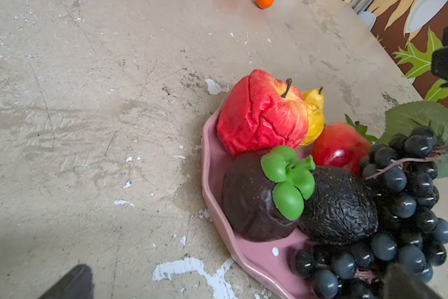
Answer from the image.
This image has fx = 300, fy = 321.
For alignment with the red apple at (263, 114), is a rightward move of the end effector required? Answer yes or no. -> Yes.
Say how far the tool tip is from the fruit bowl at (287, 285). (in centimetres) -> 14.7 cm.
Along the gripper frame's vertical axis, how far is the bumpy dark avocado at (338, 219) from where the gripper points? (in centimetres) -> 8.1 cm down.
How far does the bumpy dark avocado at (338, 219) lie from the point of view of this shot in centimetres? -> 22.6 cm.
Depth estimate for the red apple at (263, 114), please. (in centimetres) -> 22.9 cm.
